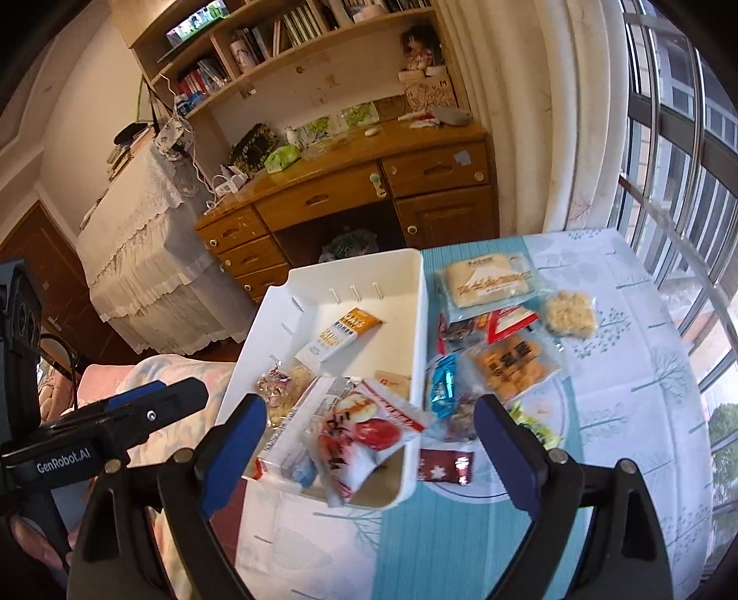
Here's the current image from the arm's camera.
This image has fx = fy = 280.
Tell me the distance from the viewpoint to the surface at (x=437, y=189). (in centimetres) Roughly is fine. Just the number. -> 83
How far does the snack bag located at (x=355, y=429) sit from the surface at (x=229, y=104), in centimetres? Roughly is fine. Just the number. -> 160
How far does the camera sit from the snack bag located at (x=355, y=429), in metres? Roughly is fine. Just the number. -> 0.22
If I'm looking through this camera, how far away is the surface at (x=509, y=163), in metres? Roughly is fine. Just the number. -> 0.60
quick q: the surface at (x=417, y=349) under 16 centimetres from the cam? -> Nope
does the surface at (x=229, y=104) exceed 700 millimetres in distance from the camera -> Yep
